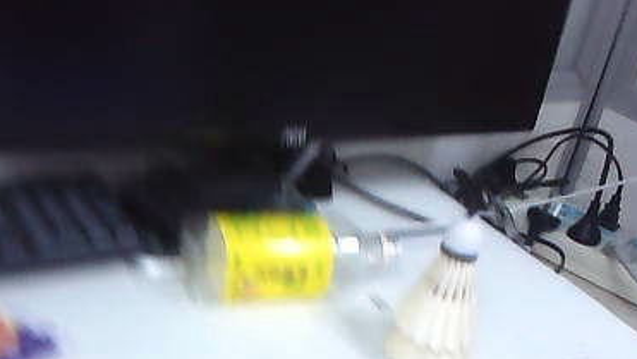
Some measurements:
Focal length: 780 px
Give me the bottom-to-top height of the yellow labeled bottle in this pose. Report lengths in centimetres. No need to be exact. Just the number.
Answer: 6
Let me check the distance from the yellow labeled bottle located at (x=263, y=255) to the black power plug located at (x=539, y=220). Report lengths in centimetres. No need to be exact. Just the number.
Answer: 40
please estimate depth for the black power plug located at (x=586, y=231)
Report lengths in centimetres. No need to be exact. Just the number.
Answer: 84
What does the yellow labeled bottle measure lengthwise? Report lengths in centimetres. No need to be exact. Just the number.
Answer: 17
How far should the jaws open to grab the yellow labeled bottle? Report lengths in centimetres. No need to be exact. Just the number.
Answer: 7
